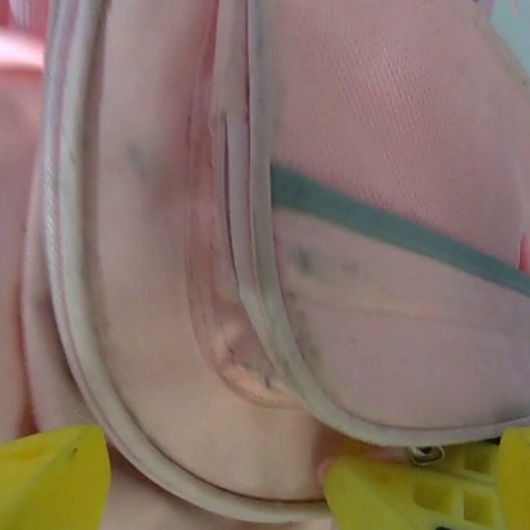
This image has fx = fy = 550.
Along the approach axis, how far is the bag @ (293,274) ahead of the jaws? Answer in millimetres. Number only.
38
